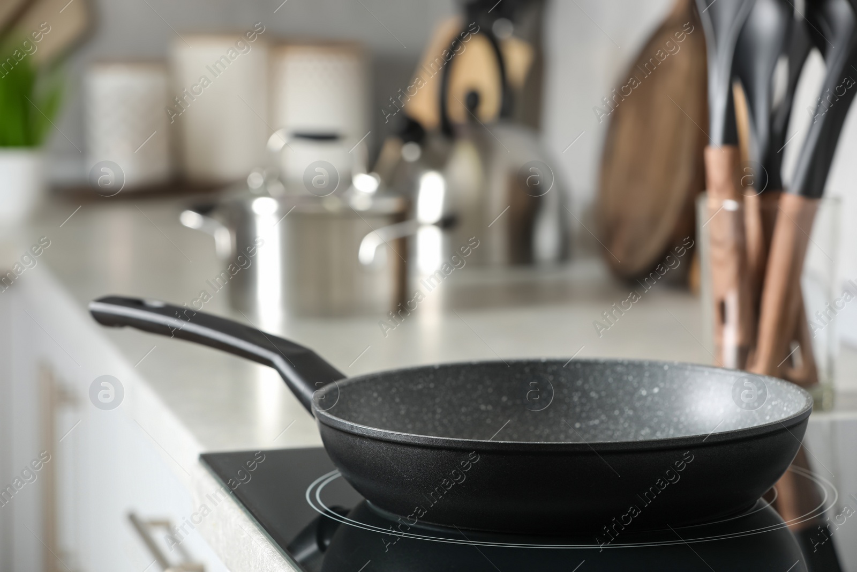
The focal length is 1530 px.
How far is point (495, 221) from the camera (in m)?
1.722
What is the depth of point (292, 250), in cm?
143.7
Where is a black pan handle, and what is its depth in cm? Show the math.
Pixel: (221, 339)
Edges: (92, 301), (341, 378)
Apparent span = sqrt((341 - 92)^2 + (378 - 301)^2) = 261 px
True span: about 15.1 cm
Depth = focal length * true span / apparent span = 1530 * 15.1 / 261 = 88.5 cm
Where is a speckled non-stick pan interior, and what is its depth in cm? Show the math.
Pixel: (564, 400)
Edges: (331, 400), (807, 400)
Apparent span = 807 - 331 = 476 px
True span: about 28.5 cm
Depth = focal length * true span / apparent span = 1530 * 28.5 / 476 = 91.6 cm
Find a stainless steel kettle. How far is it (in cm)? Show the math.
Pixel: (480, 186)
Edges: (411, 121), (550, 261)
Apparent span = sqrt((550 - 411)^2 + (261 - 121)^2) = 197 px
True span: about 22.2 cm
Depth = focal length * true span / apparent span = 1530 * 22.2 / 197 = 172.4 cm
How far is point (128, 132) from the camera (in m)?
2.403
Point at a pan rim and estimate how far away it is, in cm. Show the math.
Pixel: (556, 443)
Edges: (316, 420), (810, 413)
Apparent span = sqrt((810 - 316)^2 + (420 - 413)^2) = 494 px
True span: about 23.9 cm
Depth = focal length * true span / apparent span = 1530 * 23.9 / 494 = 74.0 cm
